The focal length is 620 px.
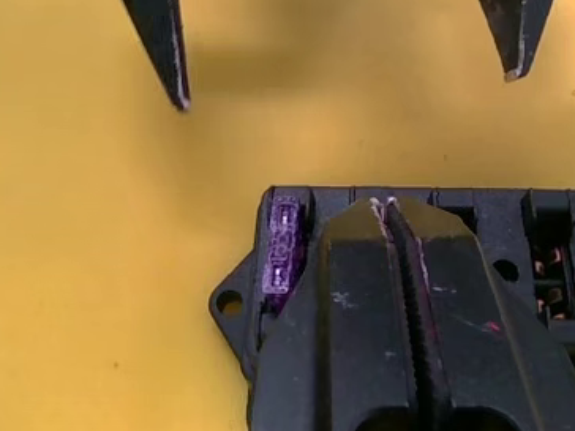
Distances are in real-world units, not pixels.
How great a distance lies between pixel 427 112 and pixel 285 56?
42 mm

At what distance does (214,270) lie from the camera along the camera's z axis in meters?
0.137

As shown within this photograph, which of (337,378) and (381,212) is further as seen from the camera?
(381,212)

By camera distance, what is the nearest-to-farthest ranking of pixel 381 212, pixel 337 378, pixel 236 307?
pixel 337 378, pixel 381 212, pixel 236 307

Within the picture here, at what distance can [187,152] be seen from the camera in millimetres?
152

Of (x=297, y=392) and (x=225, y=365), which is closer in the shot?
(x=297, y=392)

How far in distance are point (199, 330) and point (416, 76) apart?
0.280 ft

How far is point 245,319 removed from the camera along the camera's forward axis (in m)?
0.124

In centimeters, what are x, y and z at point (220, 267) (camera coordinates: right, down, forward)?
(-1.5, 1.1, 13.8)

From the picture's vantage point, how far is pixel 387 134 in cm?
15.3

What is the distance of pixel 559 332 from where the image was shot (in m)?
0.101

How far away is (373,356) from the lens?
6.1cm

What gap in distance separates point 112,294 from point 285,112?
0.060 meters

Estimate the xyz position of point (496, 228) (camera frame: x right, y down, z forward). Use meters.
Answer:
(0.039, 0.003, 0.115)

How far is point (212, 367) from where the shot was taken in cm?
12.8

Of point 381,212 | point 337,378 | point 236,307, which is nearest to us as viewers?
point 337,378

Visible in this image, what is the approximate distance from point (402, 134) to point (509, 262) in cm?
5.1

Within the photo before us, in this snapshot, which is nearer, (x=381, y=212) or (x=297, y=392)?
(x=297, y=392)

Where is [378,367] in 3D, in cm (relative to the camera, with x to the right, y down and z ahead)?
(0.9, 1.5, 6.0)

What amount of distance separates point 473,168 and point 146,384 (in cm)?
8.8

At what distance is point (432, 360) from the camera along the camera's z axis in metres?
0.062

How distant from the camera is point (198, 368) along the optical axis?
0.128m
